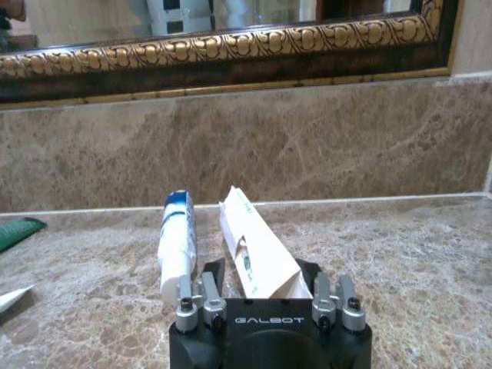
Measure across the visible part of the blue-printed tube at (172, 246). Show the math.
Real span ≈ 3.7 cm
Opposite edges: (158, 246), (196, 246)
Apparent span = 196 - 158 = 38 px
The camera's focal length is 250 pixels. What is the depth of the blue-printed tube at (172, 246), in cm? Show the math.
Distance from the camera = focal length · real span / apparent span = 250 · 3.7 / 38 = 24.3 cm
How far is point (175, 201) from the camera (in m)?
0.307
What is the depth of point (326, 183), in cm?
36.3
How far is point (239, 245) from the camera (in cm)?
23.0
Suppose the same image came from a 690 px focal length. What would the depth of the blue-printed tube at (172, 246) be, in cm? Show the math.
Distance from the camera = focal length · real span / apparent span = 690 · 3.7 / 38 = 67.2 cm
